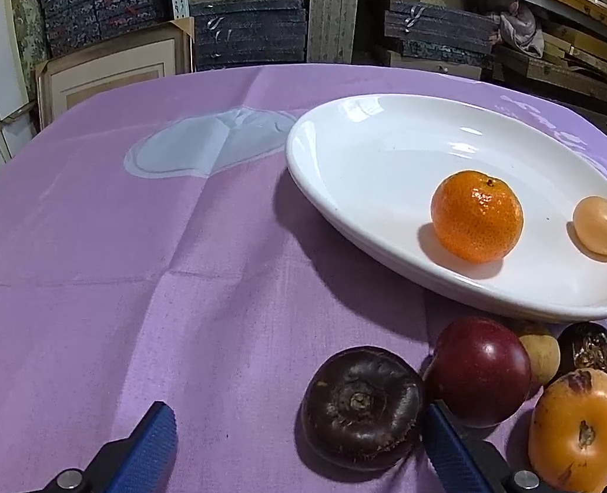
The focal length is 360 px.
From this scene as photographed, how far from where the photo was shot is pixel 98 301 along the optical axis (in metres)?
0.17

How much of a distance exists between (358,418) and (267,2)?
4.282 feet

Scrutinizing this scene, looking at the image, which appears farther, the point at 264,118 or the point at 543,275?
the point at 264,118

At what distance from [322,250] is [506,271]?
0.328ft

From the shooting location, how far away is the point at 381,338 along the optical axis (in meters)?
0.15

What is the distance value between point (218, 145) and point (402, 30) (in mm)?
1098

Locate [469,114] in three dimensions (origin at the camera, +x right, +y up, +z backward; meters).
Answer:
(0.153, 0.129, -0.298)

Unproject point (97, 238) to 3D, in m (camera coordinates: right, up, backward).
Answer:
(-0.135, 0.010, -0.210)

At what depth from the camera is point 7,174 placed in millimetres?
326

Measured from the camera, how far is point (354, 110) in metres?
0.28

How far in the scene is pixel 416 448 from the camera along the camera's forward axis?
109 mm

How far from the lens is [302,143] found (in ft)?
0.72

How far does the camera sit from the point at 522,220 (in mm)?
157

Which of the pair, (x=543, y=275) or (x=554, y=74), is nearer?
(x=543, y=275)

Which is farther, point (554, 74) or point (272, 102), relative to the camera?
point (554, 74)

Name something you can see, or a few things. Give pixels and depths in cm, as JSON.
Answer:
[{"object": "pale round fruit", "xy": [599, 225], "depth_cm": 17.4}, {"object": "white oval plate", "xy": [357, 143], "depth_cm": 26.7}, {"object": "dark red plum", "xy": [478, 372], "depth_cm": 10.1}, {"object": "yellow-orange fruit", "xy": [582, 431], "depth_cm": 8.2}, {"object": "dark mangosteen", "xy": [363, 408], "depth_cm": 10.4}, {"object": "orange mandarin", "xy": [478, 217], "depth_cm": 15.2}]

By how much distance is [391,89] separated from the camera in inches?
17.98

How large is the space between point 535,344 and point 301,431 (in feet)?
0.32
